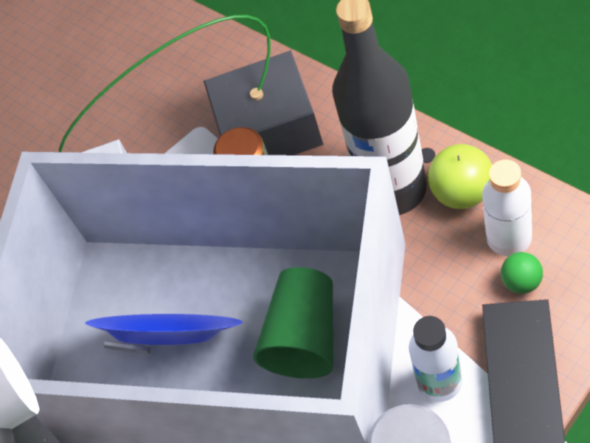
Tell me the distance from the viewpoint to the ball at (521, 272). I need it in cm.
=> The estimated depth of the ball at (521, 272) from the camera is 112.8 centimetres.
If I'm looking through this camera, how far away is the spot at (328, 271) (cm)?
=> The camera is separated from the spot at (328, 271) by 121.4 centimetres.
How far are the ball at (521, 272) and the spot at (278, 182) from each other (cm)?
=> The vector from the ball at (521, 272) to the spot at (278, 182) has a length of 26.0 centimetres.
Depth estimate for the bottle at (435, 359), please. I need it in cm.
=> From where the picture was taken, the bottle at (435, 359) is about 104.1 centimetres away.
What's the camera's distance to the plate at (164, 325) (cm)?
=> The camera sees the plate at (164, 325) at a depth of 119.5 centimetres.
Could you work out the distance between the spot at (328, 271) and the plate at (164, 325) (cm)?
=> The real-world distance between the spot at (328, 271) and the plate at (164, 325) is approximately 18.5 centimetres.
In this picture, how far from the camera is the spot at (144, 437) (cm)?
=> The spot at (144, 437) has a depth from the camera of 108.5 centimetres.
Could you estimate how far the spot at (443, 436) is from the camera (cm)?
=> Seen from the camera, the spot at (443, 436) lies at a depth of 98.6 centimetres.
